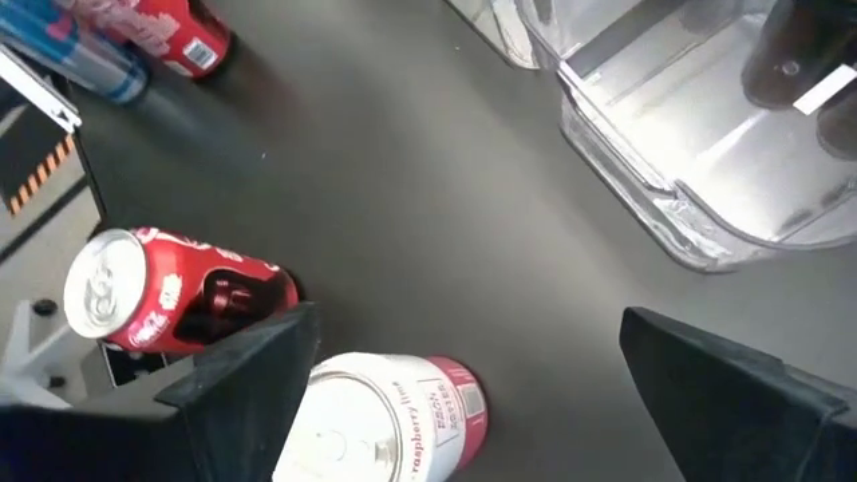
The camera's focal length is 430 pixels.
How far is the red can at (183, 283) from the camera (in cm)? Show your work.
Physical span ≈ 6.0 cm
Opposite edges: (164, 350), (196, 243)
Span in pixels = sqrt((196 - 164)^2 + (350 - 243)^2) = 112 px
Depth = focal length * physical span / span in pixels = 430 * 6.0 / 112 = 23.0 cm
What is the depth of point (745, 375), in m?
0.070
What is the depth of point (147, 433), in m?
0.051
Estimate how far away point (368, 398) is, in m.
0.160
